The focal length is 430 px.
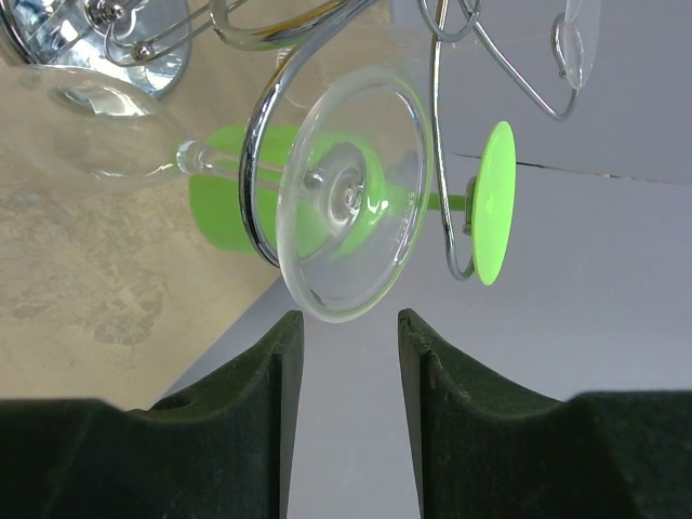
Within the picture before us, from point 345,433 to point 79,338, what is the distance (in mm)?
276

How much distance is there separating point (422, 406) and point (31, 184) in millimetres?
378

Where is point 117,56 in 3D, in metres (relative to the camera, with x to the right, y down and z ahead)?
(-0.190, -0.168, 0.337)

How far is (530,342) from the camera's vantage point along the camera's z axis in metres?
0.459

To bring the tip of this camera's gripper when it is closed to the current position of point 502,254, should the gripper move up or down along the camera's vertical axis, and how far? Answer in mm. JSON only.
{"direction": "up", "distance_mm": 21}

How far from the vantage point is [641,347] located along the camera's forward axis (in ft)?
1.381

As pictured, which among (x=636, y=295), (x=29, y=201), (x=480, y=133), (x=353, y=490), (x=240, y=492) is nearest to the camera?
(x=240, y=492)

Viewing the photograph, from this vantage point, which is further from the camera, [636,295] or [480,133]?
[480,133]

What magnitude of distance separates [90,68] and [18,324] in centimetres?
22.1

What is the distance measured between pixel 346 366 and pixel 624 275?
338 millimetres

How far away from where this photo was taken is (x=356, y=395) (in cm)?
46.8

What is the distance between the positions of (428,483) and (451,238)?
0.104m

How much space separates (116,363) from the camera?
432 mm

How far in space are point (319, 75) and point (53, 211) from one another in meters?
0.332

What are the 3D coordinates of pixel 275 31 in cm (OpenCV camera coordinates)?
(-3.3, -10.0, 18.0)

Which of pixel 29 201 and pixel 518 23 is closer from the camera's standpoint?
pixel 29 201

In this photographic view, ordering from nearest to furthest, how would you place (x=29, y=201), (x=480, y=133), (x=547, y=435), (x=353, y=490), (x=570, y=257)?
(x=547, y=435), (x=29, y=201), (x=353, y=490), (x=570, y=257), (x=480, y=133)

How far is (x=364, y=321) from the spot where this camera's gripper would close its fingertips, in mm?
390

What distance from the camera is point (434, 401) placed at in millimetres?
80

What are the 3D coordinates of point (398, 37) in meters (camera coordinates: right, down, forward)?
(0.066, -0.334, 0.618)

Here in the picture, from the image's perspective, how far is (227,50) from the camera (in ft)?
1.399

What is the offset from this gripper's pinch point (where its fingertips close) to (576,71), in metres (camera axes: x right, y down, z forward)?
(0.119, -0.118, 0.071)

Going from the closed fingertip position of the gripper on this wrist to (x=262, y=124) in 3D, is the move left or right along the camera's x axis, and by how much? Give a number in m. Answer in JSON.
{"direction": "left", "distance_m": 0.018}

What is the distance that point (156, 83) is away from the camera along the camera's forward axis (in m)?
0.369

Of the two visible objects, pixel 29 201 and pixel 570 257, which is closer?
pixel 29 201

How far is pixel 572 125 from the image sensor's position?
57.8 cm

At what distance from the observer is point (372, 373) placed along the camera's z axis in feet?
1.585
